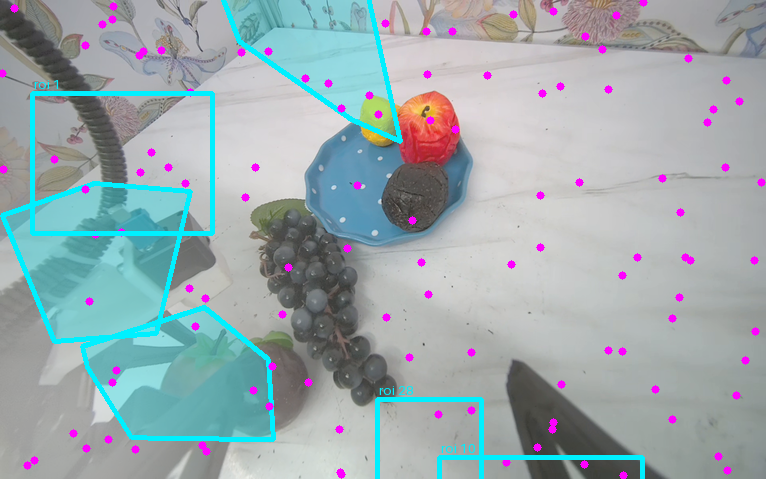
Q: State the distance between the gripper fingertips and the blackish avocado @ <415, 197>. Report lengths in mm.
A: ~168 millimeters
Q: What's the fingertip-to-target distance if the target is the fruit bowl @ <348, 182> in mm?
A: ~264 millimeters
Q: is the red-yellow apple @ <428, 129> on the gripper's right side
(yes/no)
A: Yes
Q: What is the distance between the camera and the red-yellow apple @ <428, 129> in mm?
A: ~270 millimeters
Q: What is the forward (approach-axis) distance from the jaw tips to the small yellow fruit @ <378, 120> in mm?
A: ~274 millimeters
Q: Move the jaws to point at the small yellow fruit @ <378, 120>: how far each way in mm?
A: Right 2 millimeters / up 55 millimeters
